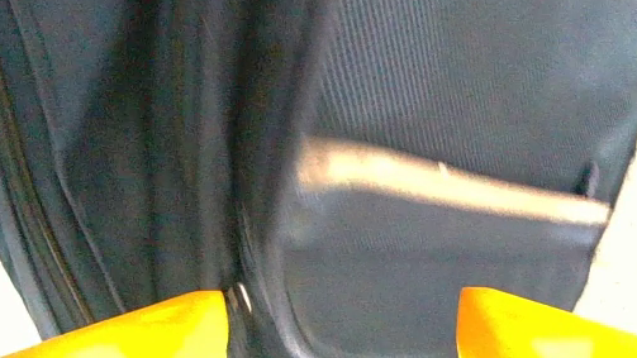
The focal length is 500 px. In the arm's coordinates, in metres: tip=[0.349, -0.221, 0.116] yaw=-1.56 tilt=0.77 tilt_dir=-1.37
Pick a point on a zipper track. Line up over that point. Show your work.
Zipper track: pixel (43, 251)
Going straight down, the gripper lands at: (249, 255)
Error right in the picture ≈ -0.033 m
Error up in the picture ≈ -0.006 m
Picture right, in the arm's axes = (cos(yaw), sin(yaw)) = (cos(-1.56), sin(-1.56)) = (0.011, -1.000)
Picture up, in the arm's axes = (-sin(yaw), cos(yaw)) = (1.000, 0.011)
Move = error right * picture right + error up * picture up = -0.033 * (0.011, -1.000) + (-0.006) * (1.000, 0.011) = (-0.006, 0.033) m
Target = tip + move = (0.349, -0.221) + (-0.006, 0.033) = (0.343, -0.188) m
Length of the move = sqrt((-0.006)^2 + 0.033^2) = 0.034 m
Lined up to begin with (within 0.02 m)? 0.034 >= 0.02, so no
